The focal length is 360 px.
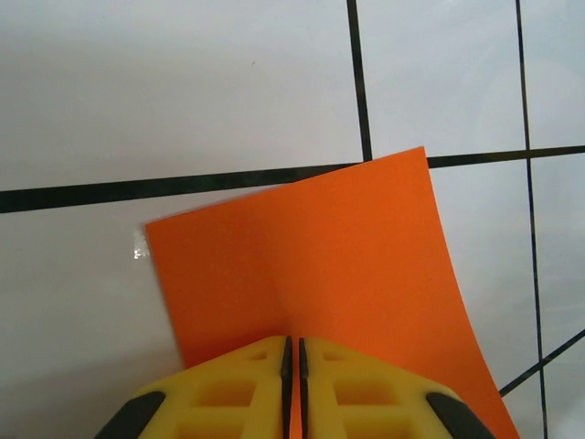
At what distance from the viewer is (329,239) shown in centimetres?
10.3

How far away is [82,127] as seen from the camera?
7.1 cm

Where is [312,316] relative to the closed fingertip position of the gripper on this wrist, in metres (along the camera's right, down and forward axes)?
(0.005, -0.008, 0.007)

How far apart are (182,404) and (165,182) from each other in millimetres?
45

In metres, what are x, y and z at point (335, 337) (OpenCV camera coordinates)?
(0.013, 0.034, 0.105)

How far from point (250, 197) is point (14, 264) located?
0.050 metres

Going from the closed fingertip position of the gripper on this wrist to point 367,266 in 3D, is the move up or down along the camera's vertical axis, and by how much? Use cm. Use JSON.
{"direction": "up", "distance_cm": 2.0}

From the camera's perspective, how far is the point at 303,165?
0.099 m

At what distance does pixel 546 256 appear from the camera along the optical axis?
17.3 centimetres

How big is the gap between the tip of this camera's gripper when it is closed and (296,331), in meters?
0.006

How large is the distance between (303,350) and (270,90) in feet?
0.212

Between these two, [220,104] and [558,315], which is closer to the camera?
[220,104]

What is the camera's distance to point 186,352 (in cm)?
8.2

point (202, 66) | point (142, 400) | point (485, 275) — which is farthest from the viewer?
point (485, 275)

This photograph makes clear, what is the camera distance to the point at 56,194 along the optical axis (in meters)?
0.069

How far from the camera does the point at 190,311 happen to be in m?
0.083

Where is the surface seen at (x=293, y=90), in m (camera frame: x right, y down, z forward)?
(0.001, -0.035, 0.097)

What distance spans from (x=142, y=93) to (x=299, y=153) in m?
0.041

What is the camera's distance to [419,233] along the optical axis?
0.124 metres

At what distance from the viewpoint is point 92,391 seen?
0.072 meters

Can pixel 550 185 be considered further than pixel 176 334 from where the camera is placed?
Yes

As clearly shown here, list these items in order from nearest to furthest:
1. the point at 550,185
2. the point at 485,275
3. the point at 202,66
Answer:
the point at 202,66 < the point at 485,275 < the point at 550,185

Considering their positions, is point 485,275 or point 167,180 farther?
point 485,275

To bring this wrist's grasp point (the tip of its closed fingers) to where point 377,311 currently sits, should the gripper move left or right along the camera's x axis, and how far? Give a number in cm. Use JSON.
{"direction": "right", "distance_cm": 2.6}

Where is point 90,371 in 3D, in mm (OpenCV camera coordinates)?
(-40, 30, 72)

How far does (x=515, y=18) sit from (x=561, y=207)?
0.307ft

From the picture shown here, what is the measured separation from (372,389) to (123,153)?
0.070 m
